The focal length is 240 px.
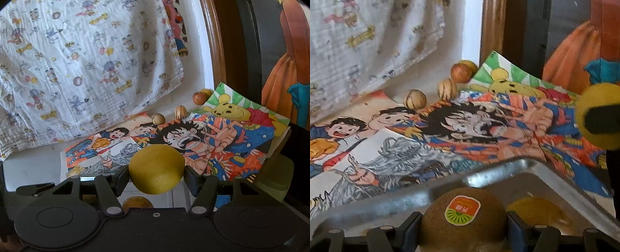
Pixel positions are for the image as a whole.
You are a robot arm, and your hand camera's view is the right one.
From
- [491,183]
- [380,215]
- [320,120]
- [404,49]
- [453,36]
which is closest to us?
[380,215]

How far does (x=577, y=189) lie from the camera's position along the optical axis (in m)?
0.261

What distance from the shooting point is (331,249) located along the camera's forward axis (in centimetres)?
6.9

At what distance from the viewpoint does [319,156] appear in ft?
1.062

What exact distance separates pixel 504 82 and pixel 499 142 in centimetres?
35.8

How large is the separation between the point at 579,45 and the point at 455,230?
34.86 inches

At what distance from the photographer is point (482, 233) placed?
11.8 cm

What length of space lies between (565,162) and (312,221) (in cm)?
34.8

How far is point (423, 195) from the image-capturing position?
0.240 metres

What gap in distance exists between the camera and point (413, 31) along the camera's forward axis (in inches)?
20.97

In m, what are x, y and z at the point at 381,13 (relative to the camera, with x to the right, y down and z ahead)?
(-0.168, -0.238, 0.429)

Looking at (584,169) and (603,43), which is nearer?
(584,169)

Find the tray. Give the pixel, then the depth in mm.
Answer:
[568,195], 262 mm

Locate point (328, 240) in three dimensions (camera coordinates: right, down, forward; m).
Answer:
(-0.058, 0.046, 0.079)

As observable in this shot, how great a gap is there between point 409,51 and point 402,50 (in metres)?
0.020

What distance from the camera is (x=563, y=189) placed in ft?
0.888

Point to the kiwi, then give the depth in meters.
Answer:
[463, 238], 0.115 meters

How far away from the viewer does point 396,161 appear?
0.322 m

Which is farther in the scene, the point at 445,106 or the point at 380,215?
the point at 445,106
